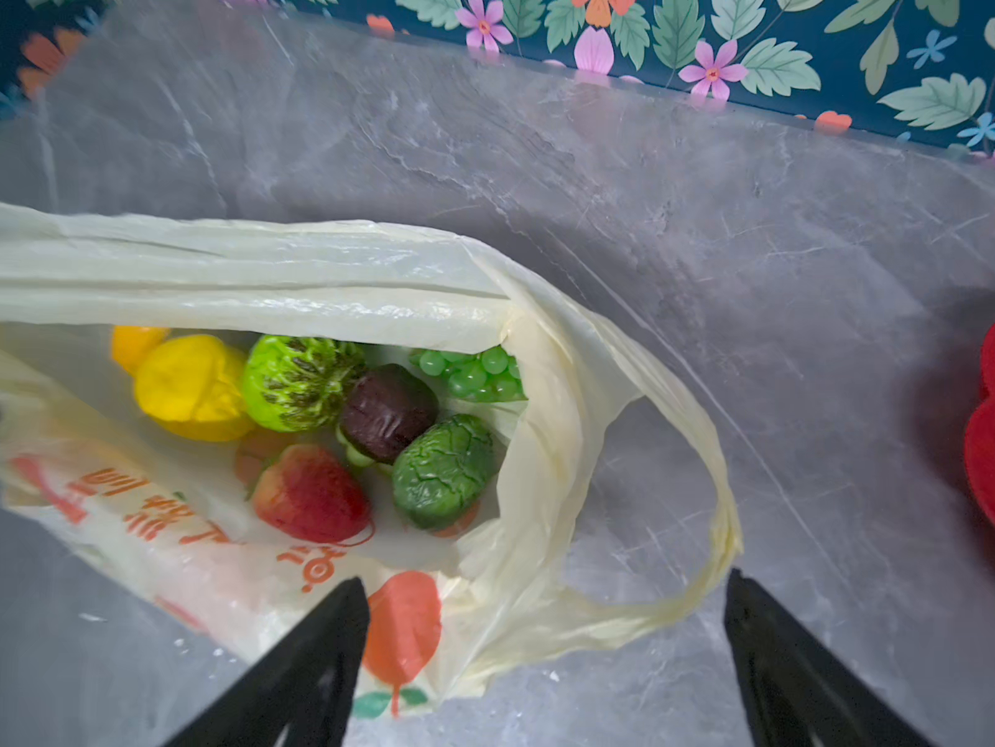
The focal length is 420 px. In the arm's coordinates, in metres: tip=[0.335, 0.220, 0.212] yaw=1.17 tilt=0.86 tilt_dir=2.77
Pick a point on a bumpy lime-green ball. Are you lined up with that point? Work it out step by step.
Bumpy lime-green ball: at (297, 381)
Going straight down, the gripper lands at: (547, 566)
Offset right in the picture ~ -0.155 m
Offset up in the picture ~ 0.101 m
Picture right, in the arm's axes = (cos(yaw), sin(yaw)) = (cos(1.17), sin(1.17)) = (0.390, 0.921)
Picture up, in the arm's axes = (-sin(yaw), cos(yaw)) = (-0.921, 0.390)
Move = offset right * picture right + offset up * picture up = -0.155 * (0.390, 0.921) + 0.101 * (-0.921, 0.390) = (-0.153, -0.103) m
Goal = tip + move = (0.335, 0.220) + (-0.153, -0.103) = (0.182, 0.117) m
Length of the move = sqrt((-0.153)**2 + (-0.103)**2) = 0.184 m
Lined up (within 0.02 m)? 0.184 >= 0.02, so no
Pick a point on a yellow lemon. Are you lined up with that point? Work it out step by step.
Yellow lemon: at (190, 388)
Going straight down, the gripper lands at: (547, 566)
Offset right in the picture ~ -0.222 m
Offset up in the picture ~ 0.098 m
Picture right, in the arm's axes = (cos(yaw), sin(yaw)) = (cos(1.17), sin(1.17)) = (0.390, 0.921)
Picture up, in the arm's axes = (-sin(yaw), cos(yaw)) = (-0.921, 0.390)
Move = offset right * picture right + offset up * picture up = -0.222 * (0.390, 0.921) + 0.098 * (-0.921, 0.390) = (-0.177, -0.166) m
Goal = tip + move = (0.335, 0.220) + (-0.177, -0.166) = (0.158, 0.054) m
Length of the move = sqrt((-0.177)**2 + (-0.166)**2) = 0.243 m
Lined up (within 0.02 m)? 0.243 >= 0.02, so no
